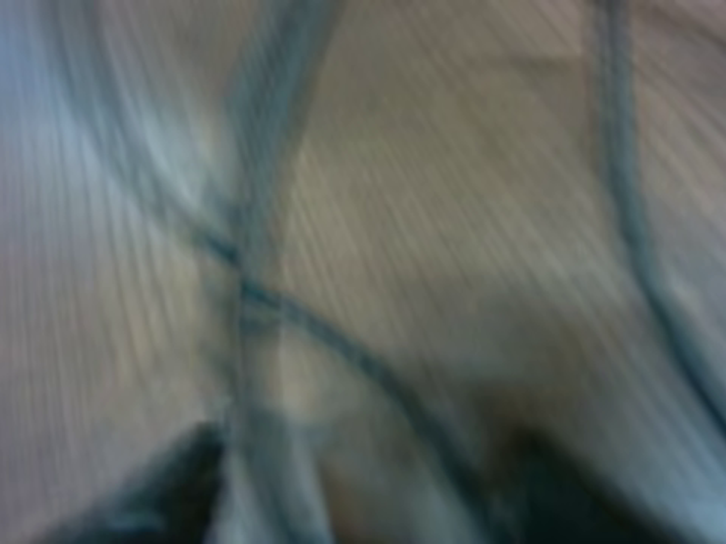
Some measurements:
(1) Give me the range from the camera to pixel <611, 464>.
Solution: around 9.3 cm
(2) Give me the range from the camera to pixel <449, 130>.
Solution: around 13.1 cm
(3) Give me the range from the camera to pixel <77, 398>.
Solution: around 14.7 cm
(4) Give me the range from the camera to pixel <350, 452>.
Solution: around 11.2 cm
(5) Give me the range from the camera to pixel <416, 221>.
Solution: around 12.5 cm
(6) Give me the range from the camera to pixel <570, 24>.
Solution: around 12.8 cm
